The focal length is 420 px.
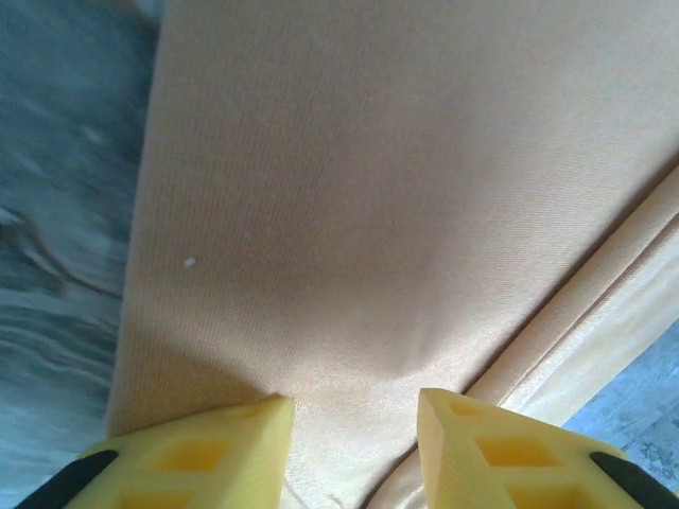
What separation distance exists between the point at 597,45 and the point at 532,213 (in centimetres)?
3.3

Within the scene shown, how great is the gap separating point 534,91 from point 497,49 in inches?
0.52

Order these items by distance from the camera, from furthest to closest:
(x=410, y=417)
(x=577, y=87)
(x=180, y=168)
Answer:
(x=410, y=417) > (x=577, y=87) > (x=180, y=168)

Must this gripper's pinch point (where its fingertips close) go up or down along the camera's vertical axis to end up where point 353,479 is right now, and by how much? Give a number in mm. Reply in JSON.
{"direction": "down", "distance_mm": 38}

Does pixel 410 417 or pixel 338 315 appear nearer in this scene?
pixel 338 315

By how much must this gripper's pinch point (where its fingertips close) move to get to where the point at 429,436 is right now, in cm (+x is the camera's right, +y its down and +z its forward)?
(1.5, 0.0, -1.2)

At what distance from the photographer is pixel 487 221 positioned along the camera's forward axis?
83 mm

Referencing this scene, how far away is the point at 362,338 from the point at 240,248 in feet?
0.125

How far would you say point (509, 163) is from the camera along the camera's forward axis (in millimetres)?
76

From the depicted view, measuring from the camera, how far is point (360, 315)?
83 mm

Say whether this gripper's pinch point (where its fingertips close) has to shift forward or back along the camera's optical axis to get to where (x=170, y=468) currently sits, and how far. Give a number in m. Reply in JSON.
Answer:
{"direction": "back", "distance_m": 0.028}

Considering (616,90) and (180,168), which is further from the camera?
(616,90)

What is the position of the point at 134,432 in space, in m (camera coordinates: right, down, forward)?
(-0.037, 0.031, 0.073)

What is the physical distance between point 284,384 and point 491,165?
59 mm

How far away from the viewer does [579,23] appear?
0.209 ft

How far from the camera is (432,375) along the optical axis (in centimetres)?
11.3

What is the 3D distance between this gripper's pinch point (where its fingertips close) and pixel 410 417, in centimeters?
3.6

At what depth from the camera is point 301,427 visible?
101mm

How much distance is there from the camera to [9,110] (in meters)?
0.042

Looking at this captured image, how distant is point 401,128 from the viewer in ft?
0.201

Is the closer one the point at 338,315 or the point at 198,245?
the point at 198,245

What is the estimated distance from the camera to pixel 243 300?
6.7 centimetres

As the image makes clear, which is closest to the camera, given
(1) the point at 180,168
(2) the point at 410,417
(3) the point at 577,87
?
(1) the point at 180,168

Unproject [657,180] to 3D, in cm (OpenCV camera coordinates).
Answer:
(7.8, -1.9, 10.3)

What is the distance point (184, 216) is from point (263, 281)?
1.7 cm

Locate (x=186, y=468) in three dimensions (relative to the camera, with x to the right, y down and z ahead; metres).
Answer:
(-0.026, 0.034, 0.066)
